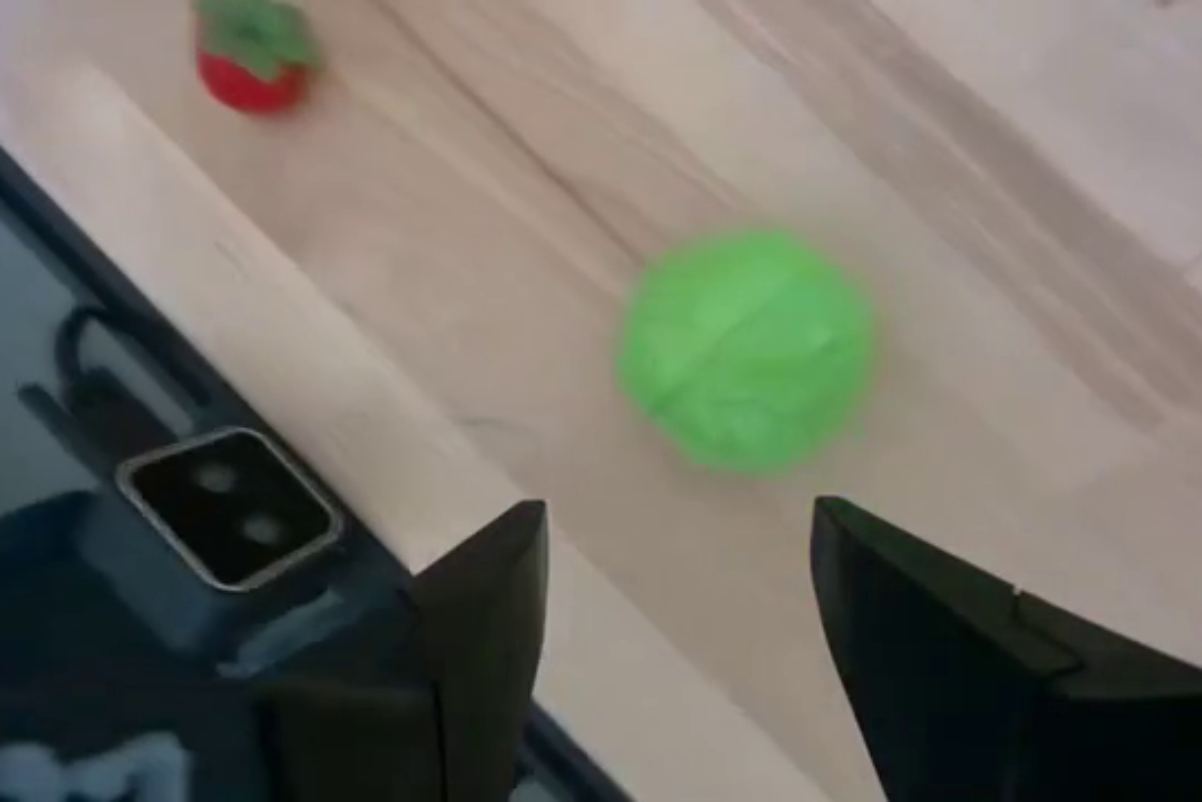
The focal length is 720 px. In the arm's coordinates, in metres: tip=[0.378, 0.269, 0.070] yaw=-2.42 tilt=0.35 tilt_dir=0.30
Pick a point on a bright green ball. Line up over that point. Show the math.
Bright green ball: at (746, 348)
Spot straight below the gripper: (717, 465)
Offset right in the image ~ 0.005 m
Offset up in the image ~ 0.024 m
Image right, in the arm's axes = (cos(yaw), sin(yaw)) = (cos(-2.42), sin(-2.42)) = (-0.751, -0.661)
Image up, in the arm's axes = (-sin(yaw), cos(yaw)) = (0.661, -0.751)
Move = offset right * image right + offset up * image up = 0.005 * (-0.751, -0.661) + 0.024 * (0.661, -0.751) = (0.012, -0.021) m
Target = tip + move = (0.378, 0.269) + (0.012, -0.021) = (0.390, 0.248) m
Length of the move = sqrt(0.012**2 + (-0.021)**2) = 0.024 m
Lined up already (within 0.02 m)? 0.024 >= 0.02, so no
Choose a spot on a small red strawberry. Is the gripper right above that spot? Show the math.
Small red strawberry: at (257, 54)
Spot straight below the gripper: (717, 465)
Offset right in the image ~ -0.120 m
Offset up in the image ~ 0.087 m
Image right, in the arm's axes = (cos(yaw), sin(yaw)) = (cos(-2.42), sin(-2.42)) = (-0.751, -0.661)
Image up, in the arm's axes = (-sin(yaw), cos(yaw)) = (0.661, -0.751)
Move = offset right * image right + offset up * image up = -0.120 * (-0.751, -0.661) + 0.087 * (0.661, -0.751) = (0.148, 0.014) m
Target = tip + move = (0.378, 0.269) + (0.148, 0.014) = (0.526, 0.283) m
Length of the move = sqrt(0.148**2 + 0.014**2) = 0.149 m
Lined up (within 0.02 m)? 0.149 >= 0.02, so no
